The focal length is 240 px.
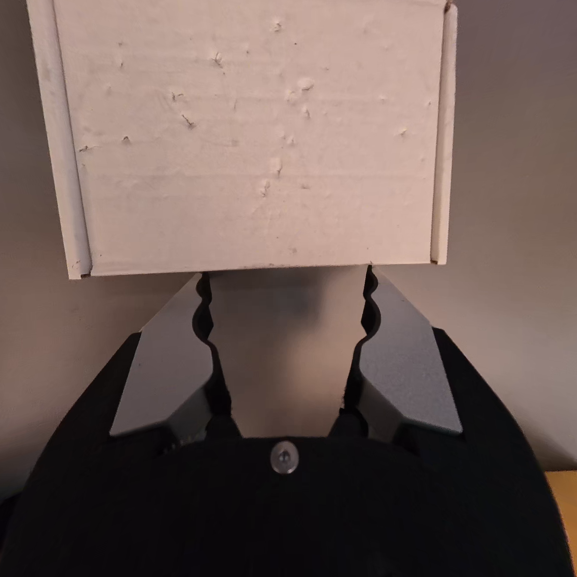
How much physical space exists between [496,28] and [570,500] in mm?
331

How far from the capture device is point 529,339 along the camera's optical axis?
0.192 meters

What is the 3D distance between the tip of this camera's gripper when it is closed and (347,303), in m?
0.051

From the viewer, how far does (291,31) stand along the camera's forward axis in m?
0.091

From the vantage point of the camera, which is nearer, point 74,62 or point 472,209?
point 74,62

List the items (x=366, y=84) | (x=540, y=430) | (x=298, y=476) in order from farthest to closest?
1. (x=540, y=430)
2. (x=366, y=84)
3. (x=298, y=476)

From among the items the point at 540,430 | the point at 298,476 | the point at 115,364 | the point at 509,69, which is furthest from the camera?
the point at 540,430

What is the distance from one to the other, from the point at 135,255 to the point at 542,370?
0.978ft

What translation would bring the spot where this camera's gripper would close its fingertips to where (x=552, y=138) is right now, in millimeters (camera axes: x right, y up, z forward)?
(184, 91, 15)

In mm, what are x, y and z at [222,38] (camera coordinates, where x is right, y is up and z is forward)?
(-24, 91, 89)

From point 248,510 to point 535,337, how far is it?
252mm

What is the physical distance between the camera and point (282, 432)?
0.177 m

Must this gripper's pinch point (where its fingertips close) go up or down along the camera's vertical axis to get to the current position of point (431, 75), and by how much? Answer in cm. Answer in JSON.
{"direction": "up", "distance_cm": 7.5}

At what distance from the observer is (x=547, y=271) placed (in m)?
0.184

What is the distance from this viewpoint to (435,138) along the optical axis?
0.105 m

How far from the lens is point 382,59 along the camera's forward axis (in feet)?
0.316

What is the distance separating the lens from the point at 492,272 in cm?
17.8

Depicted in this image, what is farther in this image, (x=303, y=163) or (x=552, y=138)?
(x=552, y=138)

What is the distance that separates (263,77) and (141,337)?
0.106 meters

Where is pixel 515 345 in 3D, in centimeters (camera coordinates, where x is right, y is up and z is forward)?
(17.9, -4.5, 19.1)

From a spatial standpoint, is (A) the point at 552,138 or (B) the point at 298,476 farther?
(A) the point at 552,138

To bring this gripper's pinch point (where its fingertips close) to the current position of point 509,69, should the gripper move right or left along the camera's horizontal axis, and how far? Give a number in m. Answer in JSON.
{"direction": "right", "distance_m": 0.144}

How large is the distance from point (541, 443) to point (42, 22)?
0.395 meters

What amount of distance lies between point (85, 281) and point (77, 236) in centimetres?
7.2

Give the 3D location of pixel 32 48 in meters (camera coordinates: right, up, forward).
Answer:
(-0.132, 0.123, 0.125)

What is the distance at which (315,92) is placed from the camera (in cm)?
9.5

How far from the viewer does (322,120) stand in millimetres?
97
